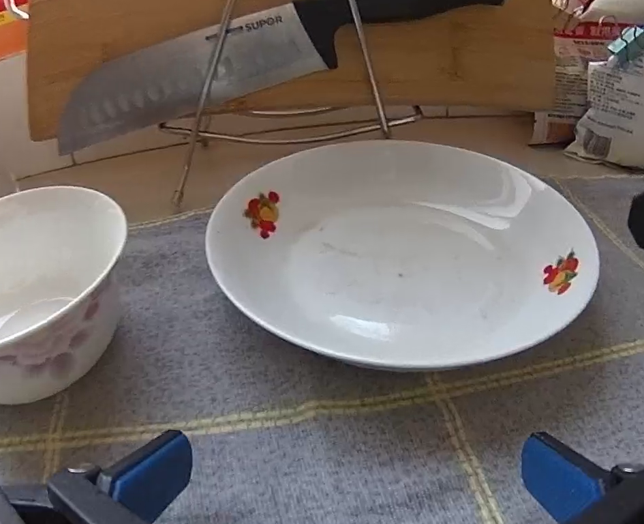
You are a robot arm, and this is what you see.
* **depth at the fruit-patterned plate at (400, 255):** 253 mm.
* **the pink-flowered bowl at (8, 293) camera distance:** 214 mm.
* **the grey checked mat at (335, 471) vs the knife at (267, 62) farther:** The knife.
* **point (200, 421) camera range:** 180 mm.
* **point (41, 235) z-depth:** 219 mm.
* **point (146, 203) depth (from camera):** 320 mm.
* **how much farther point (6, 94) is than point (251, 407):** 154 mm.
* **point (5, 259) depth (from camera):** 212 mm.
